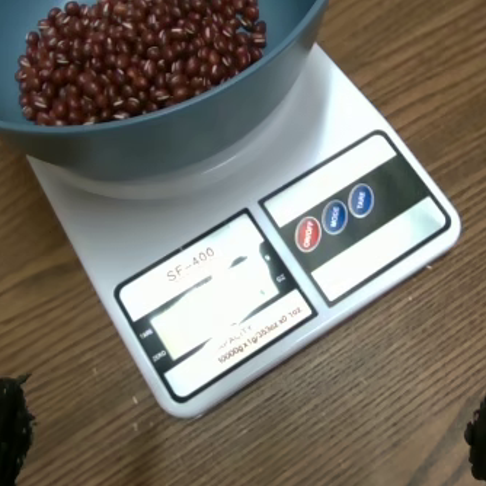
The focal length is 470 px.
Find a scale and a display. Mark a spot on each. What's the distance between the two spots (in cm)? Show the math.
Scale: at (237, 251), depth ≈ 20.5 cm
Display: at (216, 301), depth ≈ 19.9 cm
Offset across the image ≈ 2.3 cm
Depth offset = 20.5 - 19.9 = 0.6 cm
Total distance = √(offset across the image² + depth offset²) = √(2.3² + 0.6²) = 2.4 cm
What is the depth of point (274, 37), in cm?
21.5
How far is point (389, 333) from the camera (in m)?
0.207
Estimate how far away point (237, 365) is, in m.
0.191
